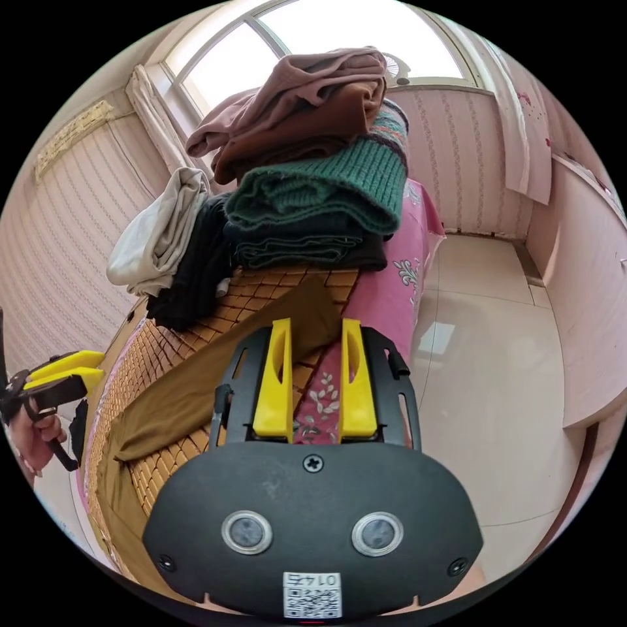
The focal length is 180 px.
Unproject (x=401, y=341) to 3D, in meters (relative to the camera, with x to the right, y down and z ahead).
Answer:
(0.152, 0.038, 0.295)

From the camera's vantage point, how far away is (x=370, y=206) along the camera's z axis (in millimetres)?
268

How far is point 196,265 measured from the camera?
42.6 cm

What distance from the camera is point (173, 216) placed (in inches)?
14.04

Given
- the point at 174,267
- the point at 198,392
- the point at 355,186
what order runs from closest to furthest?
the point at 355,186
the point at 198,392
the point at 174,267

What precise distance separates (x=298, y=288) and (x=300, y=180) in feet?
0.632

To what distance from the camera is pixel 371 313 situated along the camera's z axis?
0.294 m

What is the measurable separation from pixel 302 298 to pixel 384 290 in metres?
0.149

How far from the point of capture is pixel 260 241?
0.367 m

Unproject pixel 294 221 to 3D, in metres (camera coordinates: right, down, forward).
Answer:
(-0.037, -0.178, 0.307)

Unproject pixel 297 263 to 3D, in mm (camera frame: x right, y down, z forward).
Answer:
(-39, -130, 412)

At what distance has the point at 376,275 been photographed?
32.8 cm

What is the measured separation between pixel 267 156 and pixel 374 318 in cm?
38.0

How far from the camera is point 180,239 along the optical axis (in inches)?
15.84

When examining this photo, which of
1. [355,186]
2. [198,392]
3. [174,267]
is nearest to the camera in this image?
[355,186]

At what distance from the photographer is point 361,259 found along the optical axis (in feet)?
1.031

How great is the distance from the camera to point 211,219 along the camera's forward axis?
440 millimetres

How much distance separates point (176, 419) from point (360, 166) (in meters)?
0.571

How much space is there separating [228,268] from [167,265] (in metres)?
0.180

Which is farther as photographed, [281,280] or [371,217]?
[281,280]

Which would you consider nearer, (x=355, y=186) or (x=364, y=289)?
(x=355, y=186)

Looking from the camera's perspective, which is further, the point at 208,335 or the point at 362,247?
the point at 208,335

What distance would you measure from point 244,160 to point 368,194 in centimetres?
30.1
